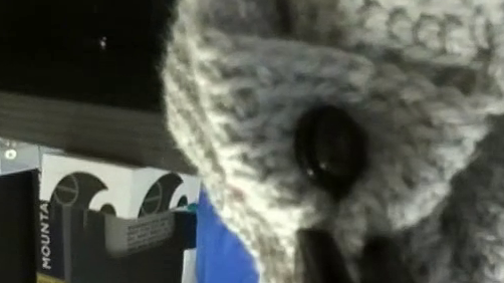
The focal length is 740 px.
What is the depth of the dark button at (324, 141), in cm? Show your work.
Actual size ≈ 1.7 cm
Edge pixels: (301, 118), (359, 177)
Apparent size = √((359 - 301)² + (177 - 118)²) = 83 px
Depth = focal length × actual size / apparent size = 740 × 1.7 / 83 = 15.2 cm
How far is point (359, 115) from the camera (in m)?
0.155
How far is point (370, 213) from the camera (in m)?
0.155
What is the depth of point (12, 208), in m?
0.681
